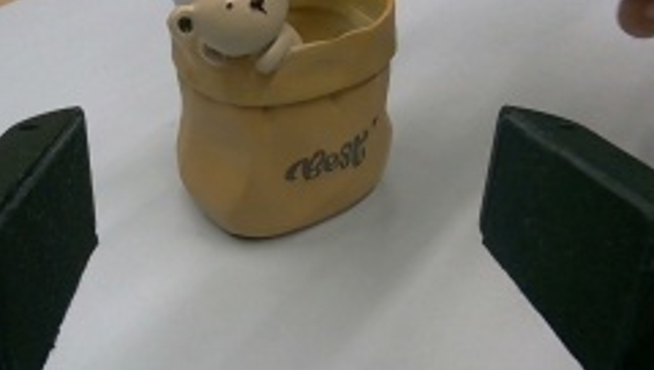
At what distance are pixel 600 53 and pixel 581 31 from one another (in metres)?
0.03

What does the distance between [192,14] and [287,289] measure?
3.91 inches

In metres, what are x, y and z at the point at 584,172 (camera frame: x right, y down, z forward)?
(0.036, -0.002, 0.090)

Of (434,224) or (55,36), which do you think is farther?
(55,36)

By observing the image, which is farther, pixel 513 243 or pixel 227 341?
pixel 227 341

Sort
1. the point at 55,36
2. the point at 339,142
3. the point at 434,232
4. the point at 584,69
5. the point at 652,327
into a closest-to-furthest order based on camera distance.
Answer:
the point at 652,327 < the point at 339,142 < the point at 434,232 < the point at 584,69 < the point at 55,36

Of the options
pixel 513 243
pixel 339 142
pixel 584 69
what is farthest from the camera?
pixel 584 69

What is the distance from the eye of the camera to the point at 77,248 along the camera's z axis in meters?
0.10

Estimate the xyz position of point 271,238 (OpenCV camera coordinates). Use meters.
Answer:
(-0.022, 0.020, 0.228)

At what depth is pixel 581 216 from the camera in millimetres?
92

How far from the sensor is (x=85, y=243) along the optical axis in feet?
0.33

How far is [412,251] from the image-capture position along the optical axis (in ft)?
0.73

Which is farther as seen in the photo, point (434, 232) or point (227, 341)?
point (434, 232)

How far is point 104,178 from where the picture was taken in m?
0.26

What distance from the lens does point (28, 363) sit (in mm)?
78

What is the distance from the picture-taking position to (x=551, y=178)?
0.319ft

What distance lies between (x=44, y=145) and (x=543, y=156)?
3.08 inches

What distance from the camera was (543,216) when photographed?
0.10m

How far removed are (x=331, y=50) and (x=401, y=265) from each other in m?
0.08

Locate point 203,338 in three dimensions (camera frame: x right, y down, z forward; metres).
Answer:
(-0.041, 0.051, 0.193)

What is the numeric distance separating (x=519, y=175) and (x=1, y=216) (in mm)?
82

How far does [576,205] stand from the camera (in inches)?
3.63

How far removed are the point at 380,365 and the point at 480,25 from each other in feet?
0.78
